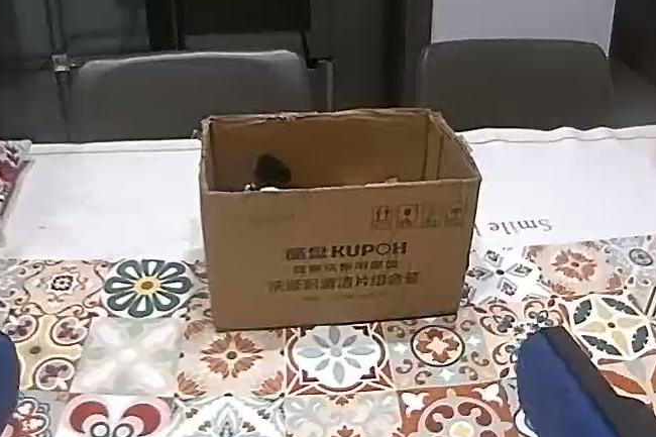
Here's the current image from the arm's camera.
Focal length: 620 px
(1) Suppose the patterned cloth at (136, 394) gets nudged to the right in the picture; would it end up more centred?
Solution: Yes
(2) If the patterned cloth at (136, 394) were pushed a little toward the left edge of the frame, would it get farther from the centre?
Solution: Yes
